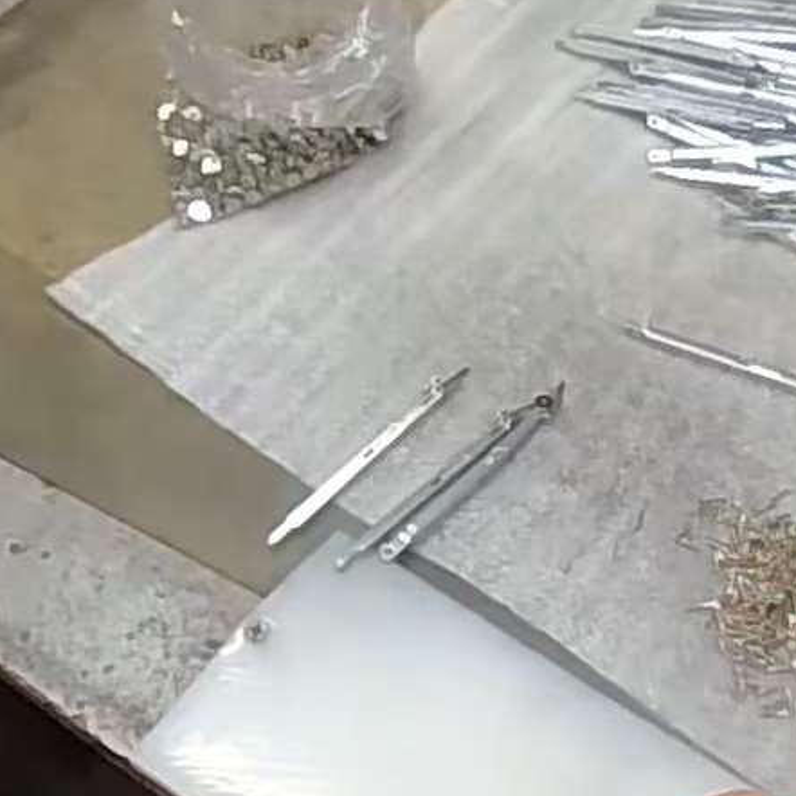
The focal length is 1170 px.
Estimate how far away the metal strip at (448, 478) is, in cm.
38.7
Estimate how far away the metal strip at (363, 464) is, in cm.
39.2
